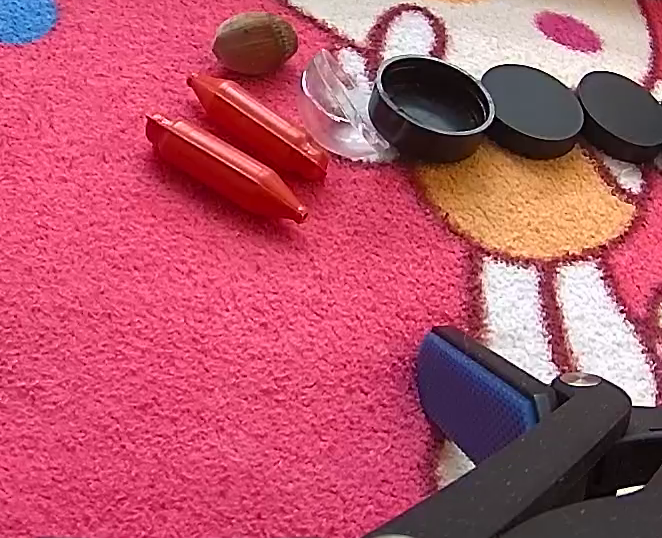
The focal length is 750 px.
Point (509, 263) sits 7.1 inches from the camera.
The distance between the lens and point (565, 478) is 3.2 inches.
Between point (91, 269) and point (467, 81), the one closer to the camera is point (91, 269).
